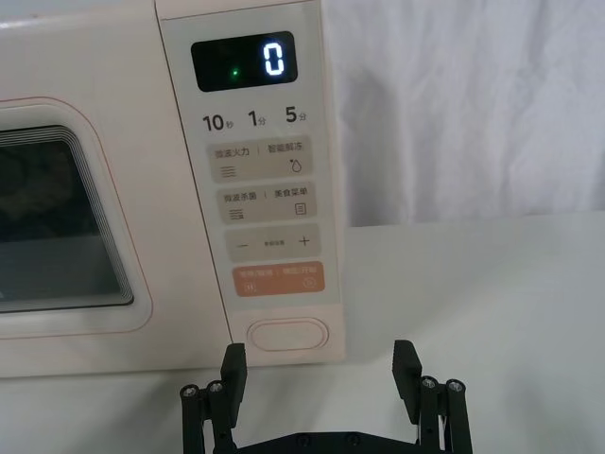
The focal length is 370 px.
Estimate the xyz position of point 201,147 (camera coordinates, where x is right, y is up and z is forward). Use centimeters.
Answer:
(-5.6, 4.6, 20.9)

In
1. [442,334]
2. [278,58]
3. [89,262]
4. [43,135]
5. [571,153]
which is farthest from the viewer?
[571,153]

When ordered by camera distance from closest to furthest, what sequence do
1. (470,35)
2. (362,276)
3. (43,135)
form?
(43,135) → (362,276) → (470,35)

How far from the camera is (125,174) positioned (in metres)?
0.219

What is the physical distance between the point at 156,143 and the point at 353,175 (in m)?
0.389

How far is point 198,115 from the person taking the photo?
201 mm

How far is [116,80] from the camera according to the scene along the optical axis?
196 millimetres

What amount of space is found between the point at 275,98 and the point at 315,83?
0.022m

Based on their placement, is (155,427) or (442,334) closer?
(155,427)

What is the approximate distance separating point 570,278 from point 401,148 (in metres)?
0.273

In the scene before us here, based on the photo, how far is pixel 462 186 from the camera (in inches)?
22.08

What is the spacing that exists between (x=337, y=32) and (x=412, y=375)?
18.20 inches

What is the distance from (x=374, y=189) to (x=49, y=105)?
44.3 centimetres

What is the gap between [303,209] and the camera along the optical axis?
22.2 cm

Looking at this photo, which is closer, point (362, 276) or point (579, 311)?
point (579, 311)

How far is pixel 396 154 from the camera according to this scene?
0.546m

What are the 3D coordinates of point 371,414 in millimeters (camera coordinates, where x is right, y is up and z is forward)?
(47, -124, 248)

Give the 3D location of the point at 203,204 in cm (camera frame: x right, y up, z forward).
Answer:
(-5.9, 1.5, 22.3)

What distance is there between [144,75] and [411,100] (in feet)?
1.345

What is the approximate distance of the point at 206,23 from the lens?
0.182m

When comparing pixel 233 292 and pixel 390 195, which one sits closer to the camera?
pixel 233 292

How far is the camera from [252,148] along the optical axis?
0.208 m

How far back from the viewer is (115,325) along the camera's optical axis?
26.7cm
